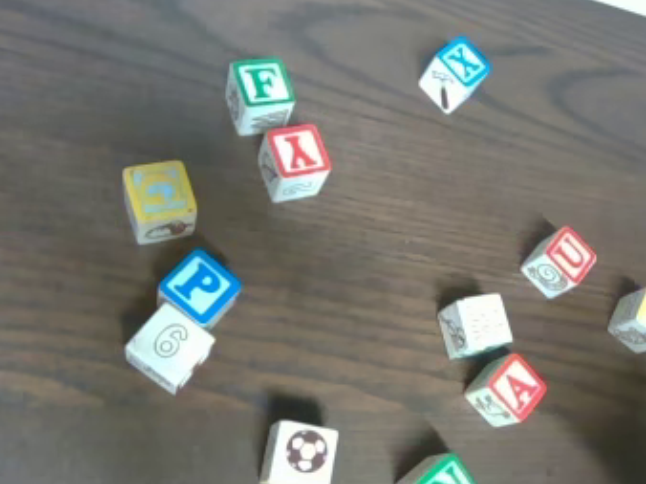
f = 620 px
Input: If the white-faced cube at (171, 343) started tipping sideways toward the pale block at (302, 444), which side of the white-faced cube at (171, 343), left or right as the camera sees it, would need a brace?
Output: Right.
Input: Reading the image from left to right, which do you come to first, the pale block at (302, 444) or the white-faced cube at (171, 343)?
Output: The white-faced cube.
